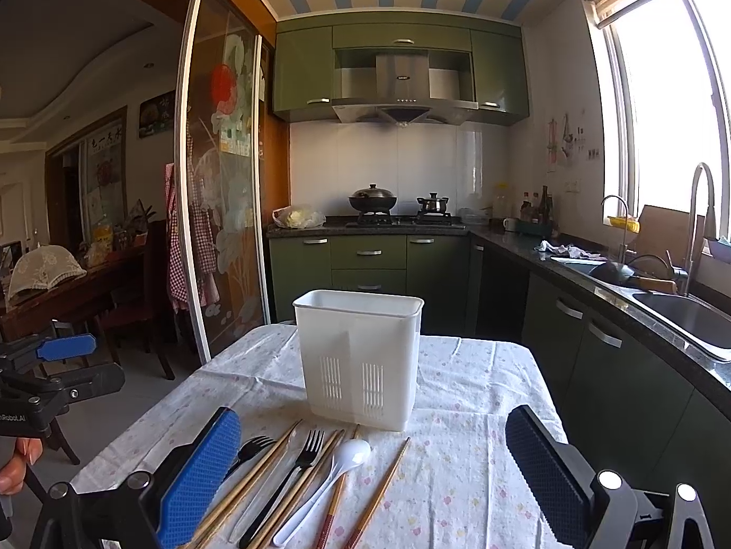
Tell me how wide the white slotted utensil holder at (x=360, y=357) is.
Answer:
approximately 141 mm
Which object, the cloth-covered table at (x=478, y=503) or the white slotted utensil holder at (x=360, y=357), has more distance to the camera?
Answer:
the white slotted utensil holder
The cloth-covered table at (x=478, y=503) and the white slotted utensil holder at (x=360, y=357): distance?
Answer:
approximately 204 mm
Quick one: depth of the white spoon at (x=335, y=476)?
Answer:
approximately 316 mm
